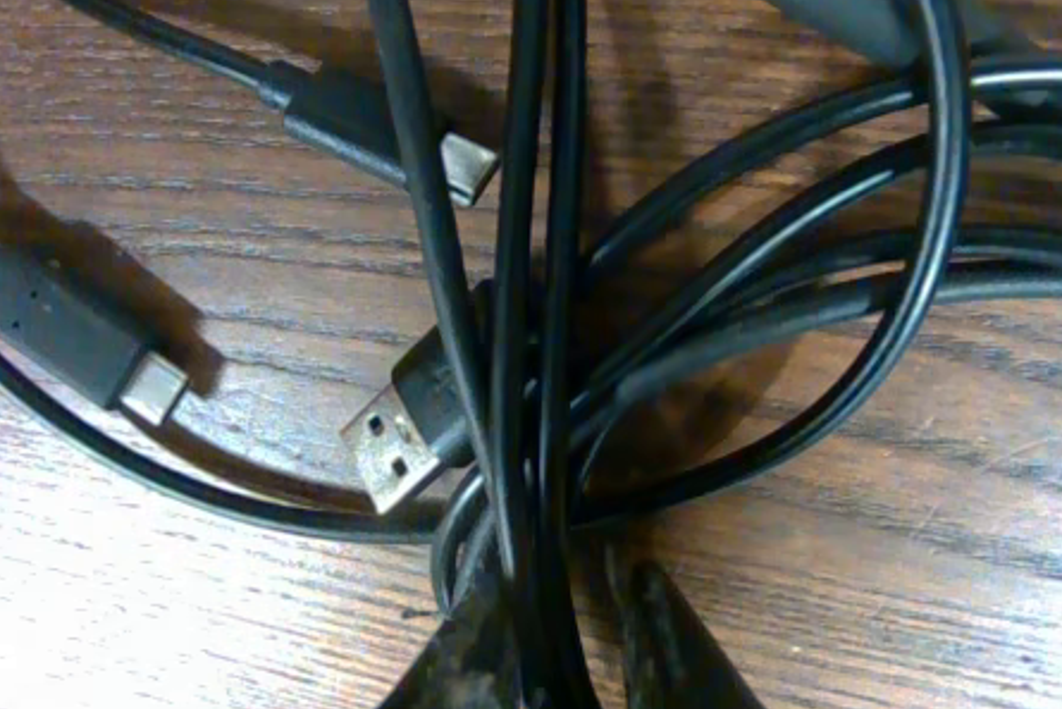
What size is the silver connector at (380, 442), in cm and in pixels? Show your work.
Real size ≈ 1.3 cm
Endpoints: (360, 410), (414, 495)
Size in pixels = √((414 − 360)² + (495 − 410)²) = 101 px
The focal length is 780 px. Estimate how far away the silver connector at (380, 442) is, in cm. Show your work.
Depth = focal length × real size ÷ size in pixels = 780 × 1.3 ÷ 101 = 10.0 cm
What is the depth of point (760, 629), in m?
0.10
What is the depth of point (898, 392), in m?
0.09
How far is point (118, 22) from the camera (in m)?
0.10
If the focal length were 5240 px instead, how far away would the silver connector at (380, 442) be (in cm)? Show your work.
Depth = focal length × real size ÷ size in pixels = 5240 × 1.3 ÷ 101 = 67.4 cm
